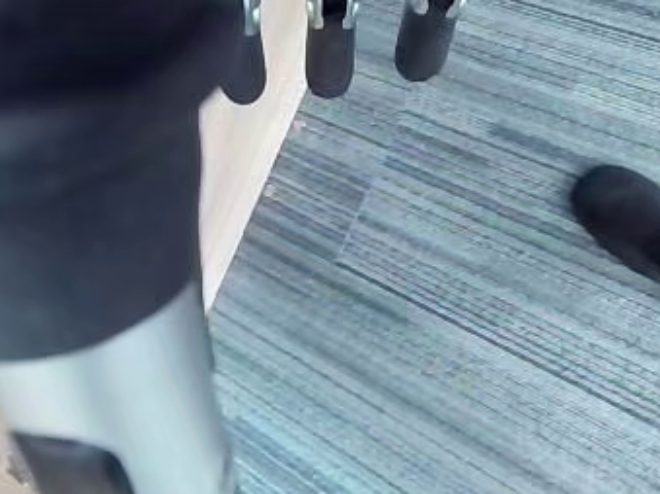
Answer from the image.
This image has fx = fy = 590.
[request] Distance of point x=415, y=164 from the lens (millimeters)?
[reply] 617
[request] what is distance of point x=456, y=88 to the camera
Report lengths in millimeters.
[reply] 605
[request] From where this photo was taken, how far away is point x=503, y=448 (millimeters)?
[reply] 590
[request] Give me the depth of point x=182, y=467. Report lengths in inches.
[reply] 2.5
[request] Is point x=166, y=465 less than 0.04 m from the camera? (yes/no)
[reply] no
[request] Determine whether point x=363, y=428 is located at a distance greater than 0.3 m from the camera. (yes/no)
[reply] yes
